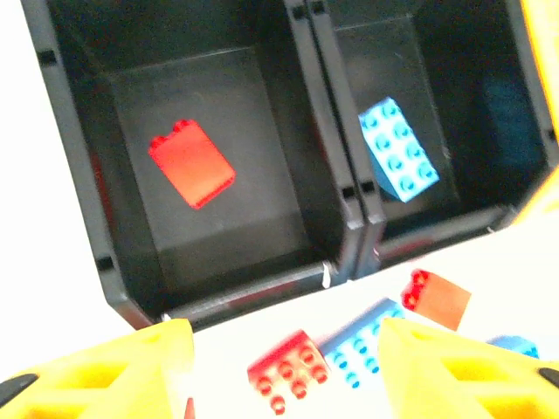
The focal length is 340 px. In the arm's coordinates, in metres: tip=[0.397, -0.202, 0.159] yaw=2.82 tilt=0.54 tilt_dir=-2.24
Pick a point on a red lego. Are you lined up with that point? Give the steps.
Red lego: pixel (185, 154)
Spot straight below the gripper: (250, 282)
Offset right in the picture ≈ -0.035 m
Offset up in the picture ≈ 0.073 m
Picture right, in the arm's axes = (cos(yaw), sin(yaw)) = (cos(2.82), sin(2.82)) = (-0.949, 0.316)
Picture up, in the arm's axes = (-sin(yaw), cos(yaw)) = (-0.316, -0.949)
Move = offset right * picture right + offset up * picture up = -0.035 * (-0.949, 0.316) + 0.073 * (-0.316, -0.949) = (0.010, -0.080) m
Goal = tip + move = (0.397, -0.202) + (0.010, -0.080) = (0.407, -0.282) m
Length of the move = sqrt(0.010^2 + (-0.080)^2) = 0.081 m
Lined up (within 0.02 m)? 0.081 >= 0.02, so no
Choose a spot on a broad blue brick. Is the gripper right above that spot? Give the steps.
Broad blue brick: pixel (404, 170)
Spot straight below the gripper: (250, 282)
Offset right in the picture ≈ 0.106 m
Offset up in the picture ≈ 0.068 m
Picture right, in the arm's axes = (cos(yaw), sin(yaw)) = (cos(2.82), sin(2.82)) = (-0.949, 0.316)
Picture up, in the arm's axes = (-sin(yaw), cos(yaw)) = (-0.316, -0.949)
Move = offset right * picture right + offset up * picture up = 0.106 * (-0.949, 0.316) + 0.068 * (-0.316, -0.949) = (-0.122, -0.031) m
Goal = tip + move = (0.397, -0.202) + (-0.122, -0.031) = (0.275, -0.233) m
Length of the move = sqrt((-0.122)^2 + (-0.031)^2) = 0.126 m
Lined up (within 0.02 m)? 0.126 >= 0.02, so no
